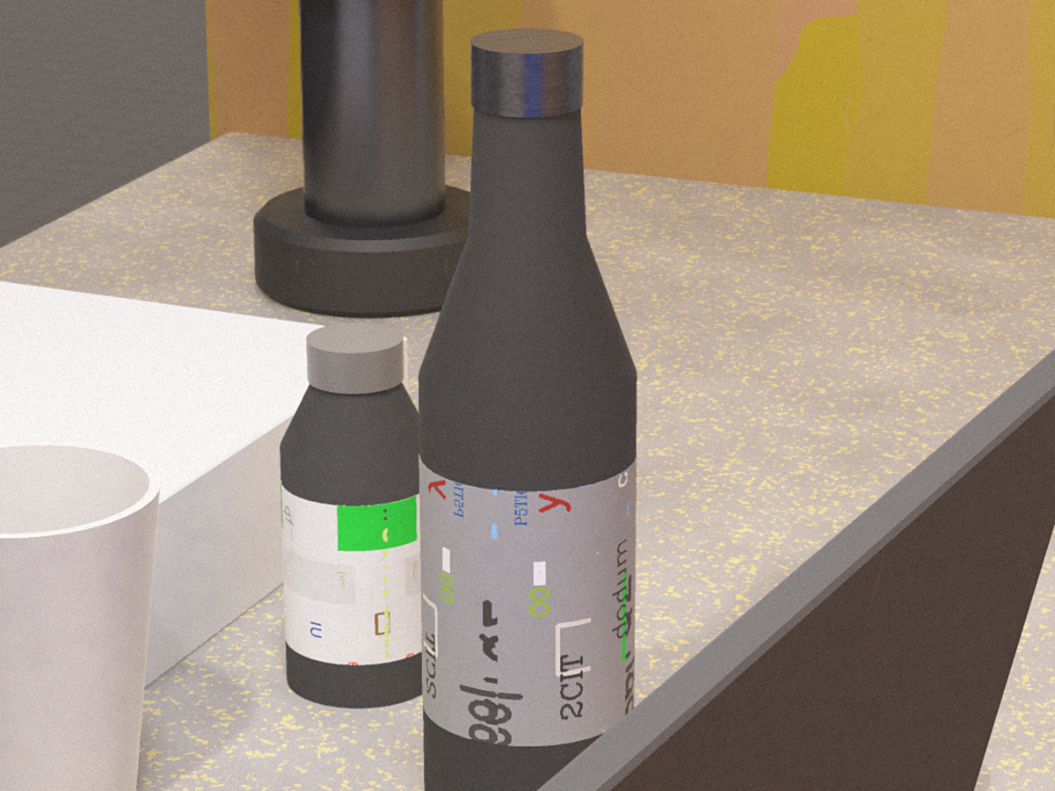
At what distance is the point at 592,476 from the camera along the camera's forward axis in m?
0.85

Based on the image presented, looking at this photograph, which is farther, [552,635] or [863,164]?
[863,164]

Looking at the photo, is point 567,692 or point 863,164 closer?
point 567,692

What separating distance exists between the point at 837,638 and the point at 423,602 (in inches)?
13.57

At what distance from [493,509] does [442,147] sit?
551 mm

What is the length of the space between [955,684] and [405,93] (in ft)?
2.44

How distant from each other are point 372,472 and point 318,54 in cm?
42.4

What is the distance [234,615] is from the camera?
1054 mm

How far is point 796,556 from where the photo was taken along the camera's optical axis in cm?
110.7

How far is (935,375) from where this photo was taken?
1.29 m

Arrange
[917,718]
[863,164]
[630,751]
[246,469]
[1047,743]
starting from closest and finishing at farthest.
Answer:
[630,751], [917,718], [1047,743], [246,469], [863,164]

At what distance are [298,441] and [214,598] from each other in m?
0.09

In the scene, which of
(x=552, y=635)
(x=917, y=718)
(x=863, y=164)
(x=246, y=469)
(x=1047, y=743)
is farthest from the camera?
(x=863, y=164)

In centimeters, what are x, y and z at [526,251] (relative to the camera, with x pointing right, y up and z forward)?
(0.0, 3.8, 84.0)

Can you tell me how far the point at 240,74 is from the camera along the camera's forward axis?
1.65 m

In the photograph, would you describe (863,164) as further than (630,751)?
Yes

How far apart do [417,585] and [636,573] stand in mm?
129

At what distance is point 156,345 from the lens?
3.747ft

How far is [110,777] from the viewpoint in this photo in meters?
0.91

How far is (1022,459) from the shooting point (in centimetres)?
62.5

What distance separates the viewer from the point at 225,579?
1045 millimetres

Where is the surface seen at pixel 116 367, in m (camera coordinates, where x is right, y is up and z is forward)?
(-0.145, 0.010, 1.119)

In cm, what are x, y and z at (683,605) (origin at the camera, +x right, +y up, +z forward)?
(5.2, -7.1, 106.7)
